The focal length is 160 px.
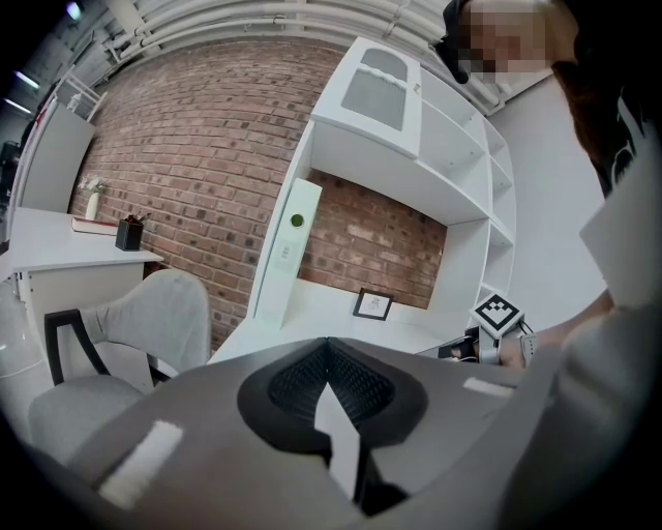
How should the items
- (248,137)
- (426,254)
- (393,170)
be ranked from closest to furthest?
1. (393,170)
2. (248,137)
3. (426,254)

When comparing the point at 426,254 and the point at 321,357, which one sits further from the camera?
the point at 426,254

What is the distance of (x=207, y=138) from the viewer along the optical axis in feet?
1.704

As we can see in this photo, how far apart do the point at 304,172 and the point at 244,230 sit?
1.100 feet

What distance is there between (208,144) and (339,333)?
965 millimetres

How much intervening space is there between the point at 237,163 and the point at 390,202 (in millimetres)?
717

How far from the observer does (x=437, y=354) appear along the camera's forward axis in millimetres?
182

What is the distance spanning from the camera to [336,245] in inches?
25.67

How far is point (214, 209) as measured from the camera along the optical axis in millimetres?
559

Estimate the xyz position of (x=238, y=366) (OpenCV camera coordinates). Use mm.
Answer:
(-44, 53, 63)

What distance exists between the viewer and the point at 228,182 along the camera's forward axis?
560mm

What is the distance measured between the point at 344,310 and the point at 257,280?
378 mm

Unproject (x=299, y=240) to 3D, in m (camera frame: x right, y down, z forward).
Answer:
(-0.057, -0.042, 0.306)

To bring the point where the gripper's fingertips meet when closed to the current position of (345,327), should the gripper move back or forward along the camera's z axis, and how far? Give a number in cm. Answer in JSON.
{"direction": "forward", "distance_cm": 33.0}

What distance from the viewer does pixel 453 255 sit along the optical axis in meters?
0.583

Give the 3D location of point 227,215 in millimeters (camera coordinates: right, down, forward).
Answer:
(-419, -190, 570)

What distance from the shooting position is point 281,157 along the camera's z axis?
1.933ft

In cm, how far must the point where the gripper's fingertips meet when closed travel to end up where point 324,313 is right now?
41.7

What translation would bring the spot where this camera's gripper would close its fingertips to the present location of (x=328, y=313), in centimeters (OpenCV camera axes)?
(-0.6, 12.4, 41.0)

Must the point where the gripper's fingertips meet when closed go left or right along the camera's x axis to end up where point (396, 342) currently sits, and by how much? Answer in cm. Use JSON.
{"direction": "right", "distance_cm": 20.0}

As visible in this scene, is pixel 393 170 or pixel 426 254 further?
pixel 426 254

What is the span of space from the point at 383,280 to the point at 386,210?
0.323 meters

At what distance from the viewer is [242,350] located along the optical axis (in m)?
0.212

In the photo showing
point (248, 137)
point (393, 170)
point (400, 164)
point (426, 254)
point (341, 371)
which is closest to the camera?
point (341, 371)

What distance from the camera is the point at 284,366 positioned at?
0.067m

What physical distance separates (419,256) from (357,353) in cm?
78.6

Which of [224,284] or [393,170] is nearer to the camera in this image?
[393,170]
